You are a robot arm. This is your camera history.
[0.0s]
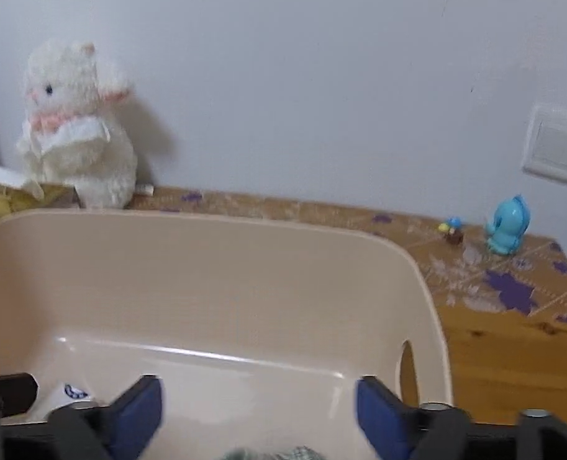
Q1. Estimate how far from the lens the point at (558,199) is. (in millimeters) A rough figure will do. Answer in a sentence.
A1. Relative to the camera, the point at (558,199) sits at a depth of 545 mm.

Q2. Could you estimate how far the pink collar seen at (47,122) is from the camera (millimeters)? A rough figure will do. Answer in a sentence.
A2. Looking through the camera, the pink collar seen at (47,122) is about 482 mm away.

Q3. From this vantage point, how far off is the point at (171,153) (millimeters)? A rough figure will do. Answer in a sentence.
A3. In camera coordinates, the point at (171,153) has a depth of 608 mm.

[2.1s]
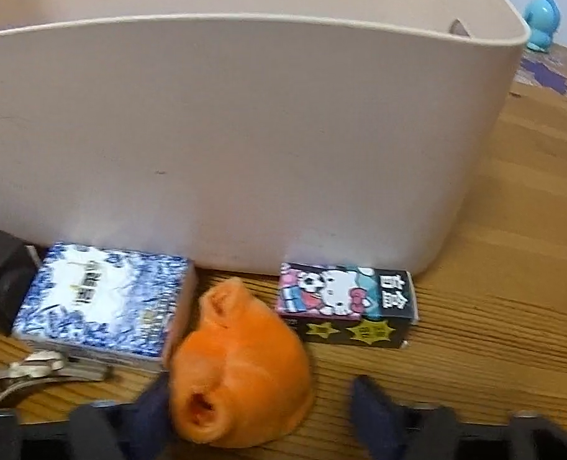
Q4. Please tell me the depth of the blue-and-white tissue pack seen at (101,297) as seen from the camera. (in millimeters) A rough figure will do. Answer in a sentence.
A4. The blue-and-white tissue pack seen at (101,297) sits 160 mm from the camera.

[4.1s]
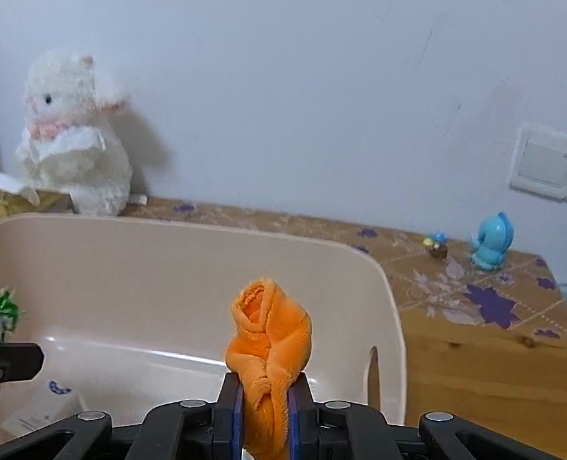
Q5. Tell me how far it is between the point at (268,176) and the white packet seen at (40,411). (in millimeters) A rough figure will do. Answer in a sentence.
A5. Taking depth into account, the point at (268,176) and the white packet seen at (40,411) are 417 mm apart.

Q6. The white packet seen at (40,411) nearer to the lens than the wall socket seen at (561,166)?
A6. yep

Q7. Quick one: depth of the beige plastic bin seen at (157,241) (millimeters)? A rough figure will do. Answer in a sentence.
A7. Looking through the camera, the beige plastic bin seen at (157,241) is about 316 mm away.

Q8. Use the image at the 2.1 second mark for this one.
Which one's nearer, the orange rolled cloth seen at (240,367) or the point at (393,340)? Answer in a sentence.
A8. Of the orange rolled cloth seen at (240,367) and the point at (393,340), the lower depth value goes to the orange rolled cloth seen at (240,367).

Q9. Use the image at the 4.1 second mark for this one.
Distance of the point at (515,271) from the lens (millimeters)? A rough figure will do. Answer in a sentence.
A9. The distance between the camera and the point at (515,271) comes out to 531 mm.

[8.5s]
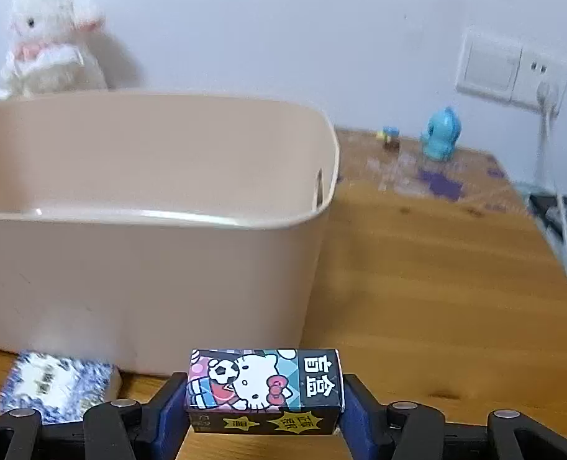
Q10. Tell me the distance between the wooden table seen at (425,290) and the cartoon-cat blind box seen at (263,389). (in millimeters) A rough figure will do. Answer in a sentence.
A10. The segment joining the wooden table seen at (425,290) and the cartoon-cat blind box seen at (263,389) has a length of 259 mm.

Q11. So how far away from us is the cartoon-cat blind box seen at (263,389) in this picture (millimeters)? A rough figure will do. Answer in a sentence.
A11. The estimated depth of the cartoon-cat blind box seen at (263,389) from the camera is 118 mm.

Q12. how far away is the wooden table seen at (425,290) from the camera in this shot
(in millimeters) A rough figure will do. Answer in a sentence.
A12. The wooden table seen at (425,290) lies at roughly 349 mm from the camera.

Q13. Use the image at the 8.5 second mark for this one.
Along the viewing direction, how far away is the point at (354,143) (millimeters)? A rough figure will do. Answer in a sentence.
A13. The point at (354,143) is at a depth of 605 mm.

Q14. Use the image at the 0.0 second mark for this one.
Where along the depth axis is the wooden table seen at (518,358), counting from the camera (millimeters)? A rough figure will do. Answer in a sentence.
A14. By my estimate, the wooden table seen at (518,358) is 356 mm from the camera.

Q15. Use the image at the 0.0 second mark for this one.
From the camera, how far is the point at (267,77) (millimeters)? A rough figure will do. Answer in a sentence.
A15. The point at (267,77) sits 545 mm from the camera.

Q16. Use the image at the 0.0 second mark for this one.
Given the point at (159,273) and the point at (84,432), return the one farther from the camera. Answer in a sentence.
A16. Of the point at (159,273) and the point at (84,432), the one sitting further away is the point at (159,273).

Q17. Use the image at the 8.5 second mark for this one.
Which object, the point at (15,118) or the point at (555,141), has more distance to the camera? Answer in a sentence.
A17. Of the point at (15,118) and the point at (555,141), the one sitting further away is the point at (555,141).

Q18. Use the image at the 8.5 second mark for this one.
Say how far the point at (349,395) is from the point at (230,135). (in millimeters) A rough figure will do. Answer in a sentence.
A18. Taking depth into account, the point at (349,395) and the point at (230,135) are 281 mm apart.

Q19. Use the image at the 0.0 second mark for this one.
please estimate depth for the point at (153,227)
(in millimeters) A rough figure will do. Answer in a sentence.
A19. The range from the camera to the point at (153,227) is 302 mm.

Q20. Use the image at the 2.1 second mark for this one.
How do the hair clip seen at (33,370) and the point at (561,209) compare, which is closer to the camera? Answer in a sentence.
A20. Weighing the hair clip seen at (33,370) against the point at (561,209) for camera distance, the nearer is the hair clip seen at (33,370).

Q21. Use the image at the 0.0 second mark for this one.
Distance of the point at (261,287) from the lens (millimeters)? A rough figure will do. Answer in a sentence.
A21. From where the picture was taken, the point at (261,287) is about 312 mm away.

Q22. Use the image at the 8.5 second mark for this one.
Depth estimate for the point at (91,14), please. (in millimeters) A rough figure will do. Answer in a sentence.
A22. Relative to the camera, the point at (91,14) sits at a depth of 520 mm.

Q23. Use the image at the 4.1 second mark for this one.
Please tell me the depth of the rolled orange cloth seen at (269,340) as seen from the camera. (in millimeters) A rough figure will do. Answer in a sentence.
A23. The rolled orange cloth seen at (269,340) lies at roughly 130 mm from the camera.

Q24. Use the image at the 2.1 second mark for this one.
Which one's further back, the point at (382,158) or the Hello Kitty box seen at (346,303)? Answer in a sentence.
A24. Comparing the point at (382,158) with the Hello Kitty box seen at (346,303), the object at greater depth is the Hello Kitty box seen at (346,303).

